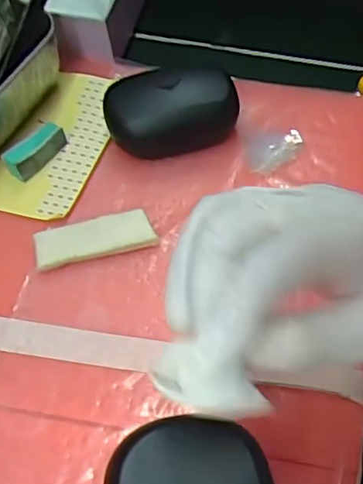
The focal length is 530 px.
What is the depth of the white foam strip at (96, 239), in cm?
31.8
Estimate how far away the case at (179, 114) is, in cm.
34.5
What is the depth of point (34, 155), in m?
0.333
